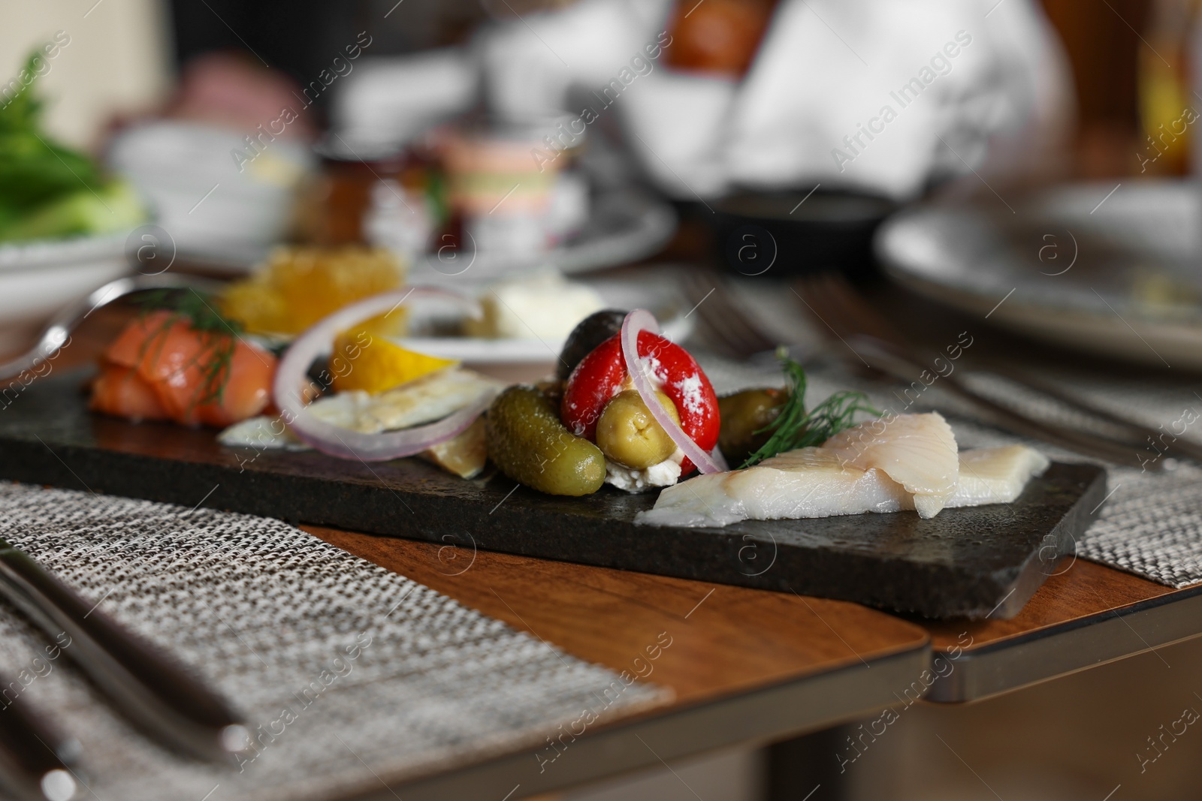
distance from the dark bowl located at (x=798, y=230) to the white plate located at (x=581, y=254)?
Best guess: 9.1 centimetres.
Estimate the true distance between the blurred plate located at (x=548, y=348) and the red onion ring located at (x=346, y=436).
The distance is about 9.5 centimetres.
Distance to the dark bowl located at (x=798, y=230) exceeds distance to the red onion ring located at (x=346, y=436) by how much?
My estimate is 24.2 centimetres.
